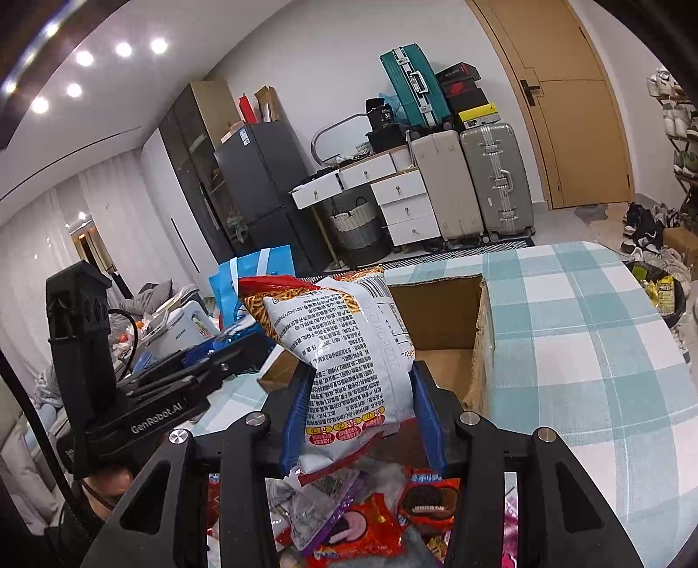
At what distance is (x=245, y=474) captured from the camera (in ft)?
0.168

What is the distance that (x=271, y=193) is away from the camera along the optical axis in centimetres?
210.8

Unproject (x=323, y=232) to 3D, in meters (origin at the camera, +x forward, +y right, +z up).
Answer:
(2.377, -0.345, 0.636)

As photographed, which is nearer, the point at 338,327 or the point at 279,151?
the point at 338,327

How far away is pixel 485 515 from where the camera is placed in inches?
1.53

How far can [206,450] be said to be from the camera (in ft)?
0.203

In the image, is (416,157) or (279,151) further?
(279,151)

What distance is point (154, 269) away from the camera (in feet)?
9.906

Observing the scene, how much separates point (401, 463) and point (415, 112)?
1.931m

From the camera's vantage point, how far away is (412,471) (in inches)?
8.21

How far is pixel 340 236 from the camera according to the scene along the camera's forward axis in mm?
2244

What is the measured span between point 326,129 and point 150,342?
227.9cm

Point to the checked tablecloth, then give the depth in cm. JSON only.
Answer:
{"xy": [580, 350], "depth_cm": 24.4}

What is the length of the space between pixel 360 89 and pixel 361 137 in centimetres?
46.1

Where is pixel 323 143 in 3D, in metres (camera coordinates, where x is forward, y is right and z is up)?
(2.169, -0.353, 1.479)

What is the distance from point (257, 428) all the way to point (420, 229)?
2021mm

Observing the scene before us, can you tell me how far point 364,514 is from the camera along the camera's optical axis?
0.176 m

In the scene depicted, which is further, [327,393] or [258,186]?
[258,186]
